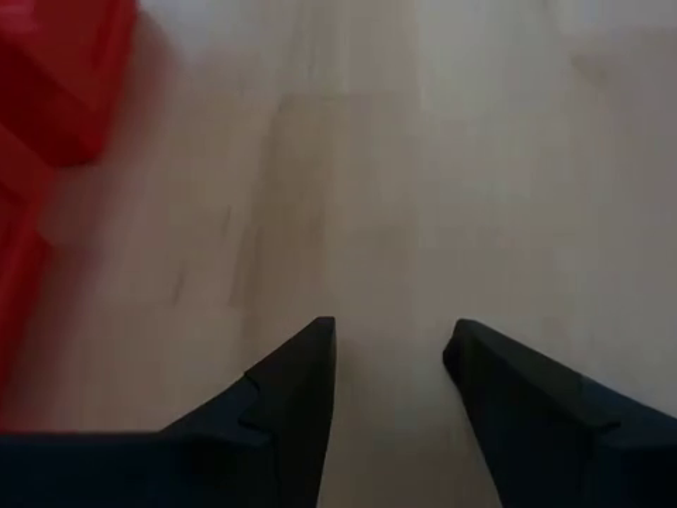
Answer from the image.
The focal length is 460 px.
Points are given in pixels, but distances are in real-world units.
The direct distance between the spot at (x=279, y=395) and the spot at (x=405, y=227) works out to 0.07 m.
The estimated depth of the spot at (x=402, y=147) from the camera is 0.13 m.
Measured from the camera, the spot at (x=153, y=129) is 0.15 m away.
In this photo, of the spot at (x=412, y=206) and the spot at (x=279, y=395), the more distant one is the spot at (x=412, y=206).
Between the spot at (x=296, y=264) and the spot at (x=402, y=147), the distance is 0.05 m.
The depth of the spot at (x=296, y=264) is 0.12 m.
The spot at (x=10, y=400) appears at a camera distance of 0.13 m.
